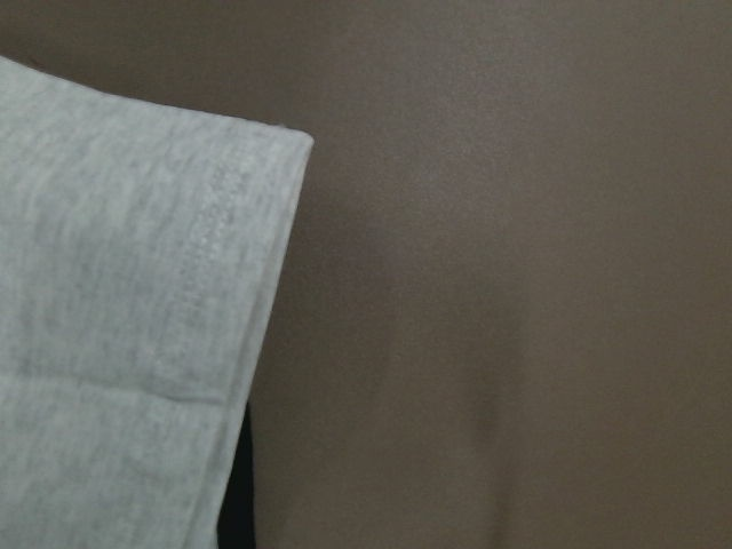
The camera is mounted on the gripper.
What depth would a depth sensor at the camera report for the surface at column 54, row 381? Tell me briefly.
155mm or so.
From the camera, how far is the surface at column 613, row 389? Tell me briefly.
Looks like 200mm.
What's the z-distance of the surface at column 356, row 297 from the camera? Tell me briefly.
Somewhere near 177mm.
i need the depth for the surface at column 563, row 439
Tell me briefly.
Approximately 194mm.
Depth of the surface at column 311, row 85 from the viewer? Tell me briefly.
The surface at column 311, row 85 sits about 187mm away.
